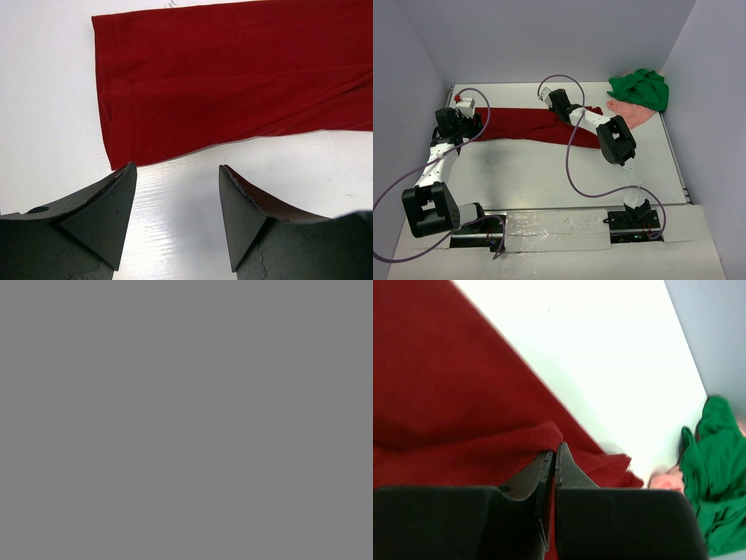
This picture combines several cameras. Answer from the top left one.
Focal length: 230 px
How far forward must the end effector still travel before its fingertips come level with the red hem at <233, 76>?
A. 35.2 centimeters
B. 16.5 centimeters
B
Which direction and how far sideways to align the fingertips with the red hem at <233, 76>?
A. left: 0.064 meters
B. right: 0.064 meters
B
